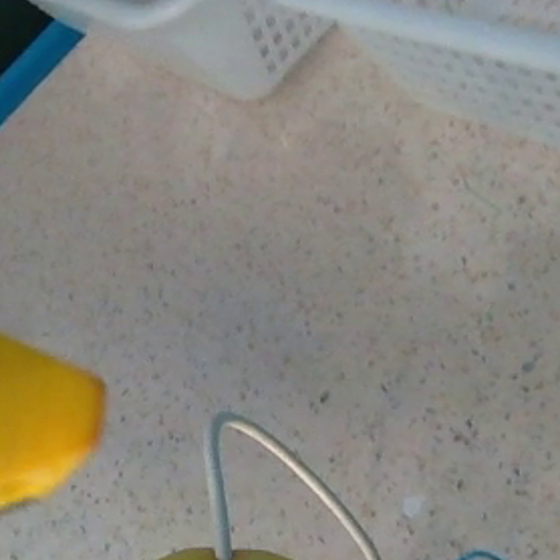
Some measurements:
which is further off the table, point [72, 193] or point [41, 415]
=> point [41, 415]
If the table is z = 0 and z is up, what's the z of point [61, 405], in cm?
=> 17.7 cm
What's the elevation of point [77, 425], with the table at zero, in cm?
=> 17.4 cm
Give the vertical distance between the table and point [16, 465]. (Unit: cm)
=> 17.6 cm
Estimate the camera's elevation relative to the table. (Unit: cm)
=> 29.1 cm
